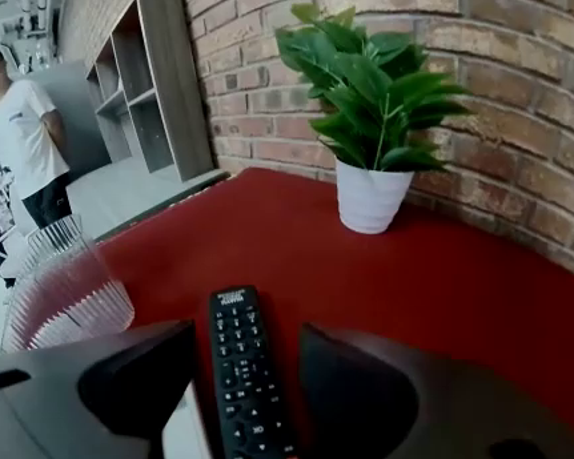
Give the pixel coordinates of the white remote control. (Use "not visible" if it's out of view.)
not visible
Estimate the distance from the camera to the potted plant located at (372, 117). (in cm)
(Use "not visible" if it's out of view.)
Around 20.2 cm.
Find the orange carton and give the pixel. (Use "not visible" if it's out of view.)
not visible
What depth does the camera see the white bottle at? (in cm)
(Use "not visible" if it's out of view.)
not visible
